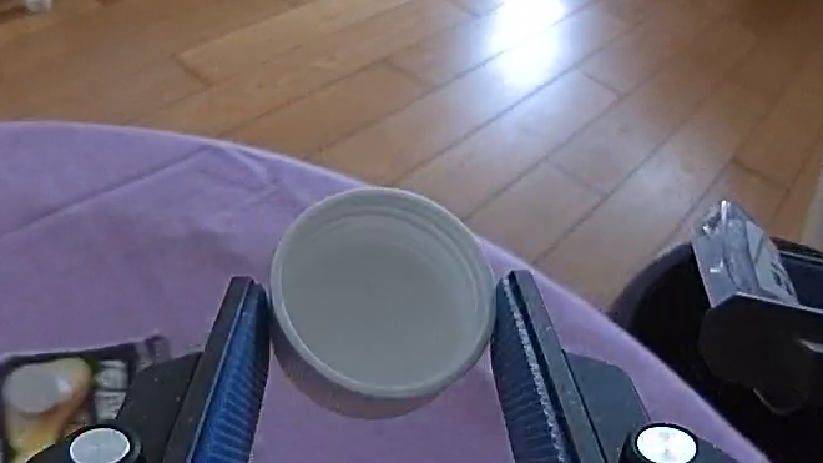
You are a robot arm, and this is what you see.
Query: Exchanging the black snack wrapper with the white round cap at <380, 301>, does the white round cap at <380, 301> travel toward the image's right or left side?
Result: Left.
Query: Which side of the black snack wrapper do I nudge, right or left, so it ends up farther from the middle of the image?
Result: Right.
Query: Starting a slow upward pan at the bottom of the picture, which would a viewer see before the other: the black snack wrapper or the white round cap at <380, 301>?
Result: The black snack wrapper.
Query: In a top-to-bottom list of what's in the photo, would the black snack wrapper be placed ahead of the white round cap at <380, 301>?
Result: No.
